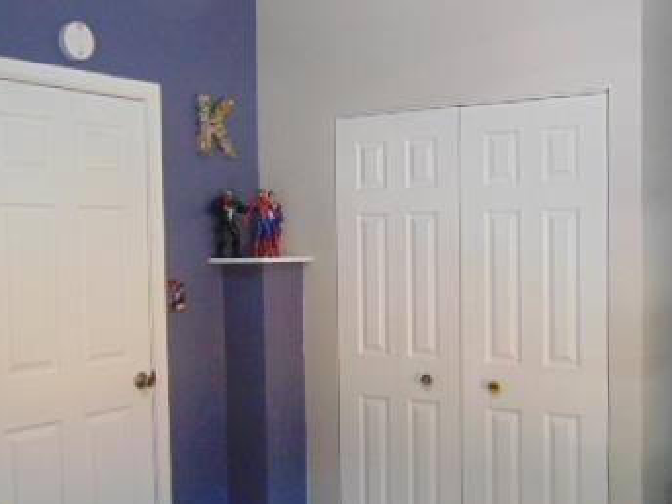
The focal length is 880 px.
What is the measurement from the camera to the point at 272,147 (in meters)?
3.96

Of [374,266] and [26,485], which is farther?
[374,266]

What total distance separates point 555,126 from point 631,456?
122 cm

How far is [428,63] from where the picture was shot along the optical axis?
139 inches

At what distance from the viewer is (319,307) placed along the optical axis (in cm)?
387

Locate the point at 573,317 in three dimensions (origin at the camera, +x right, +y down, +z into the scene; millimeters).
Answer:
(871, 241, 3234)

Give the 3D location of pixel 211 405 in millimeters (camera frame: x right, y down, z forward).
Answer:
(-535, 662, 3787)

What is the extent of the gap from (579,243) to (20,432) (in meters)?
2.08

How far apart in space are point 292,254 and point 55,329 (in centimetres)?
117

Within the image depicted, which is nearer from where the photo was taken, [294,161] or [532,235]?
[532,235]

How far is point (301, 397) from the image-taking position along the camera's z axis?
3.93m

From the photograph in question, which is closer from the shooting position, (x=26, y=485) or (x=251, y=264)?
(x=26, y=485)

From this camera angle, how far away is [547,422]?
3.29 meters

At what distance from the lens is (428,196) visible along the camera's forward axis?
11.6 ft

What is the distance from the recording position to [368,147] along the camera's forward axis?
369 cm

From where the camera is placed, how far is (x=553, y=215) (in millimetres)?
3254

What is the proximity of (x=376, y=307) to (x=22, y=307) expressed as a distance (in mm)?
1413

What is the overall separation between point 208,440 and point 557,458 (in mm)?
1465

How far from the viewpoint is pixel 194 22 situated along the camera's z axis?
368cm

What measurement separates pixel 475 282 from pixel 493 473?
29.6 inches

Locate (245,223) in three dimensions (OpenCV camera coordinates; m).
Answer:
(-0.40, -0.12, 3.85)
